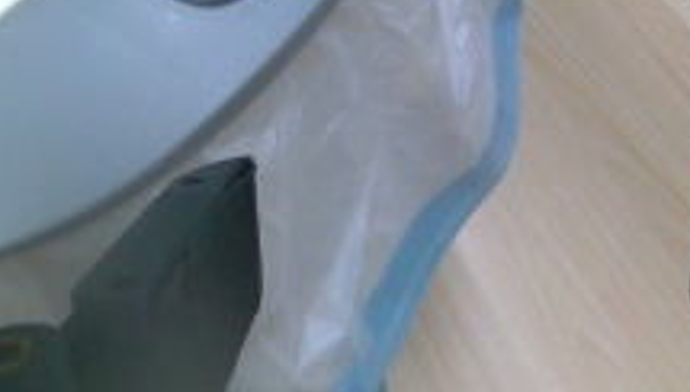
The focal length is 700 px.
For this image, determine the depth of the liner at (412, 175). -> Roughly 6.9 in.
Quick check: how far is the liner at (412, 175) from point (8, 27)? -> Roughly 3.7 in.
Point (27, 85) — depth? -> Roughly 4.4 in.
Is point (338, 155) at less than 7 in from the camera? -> Yes.
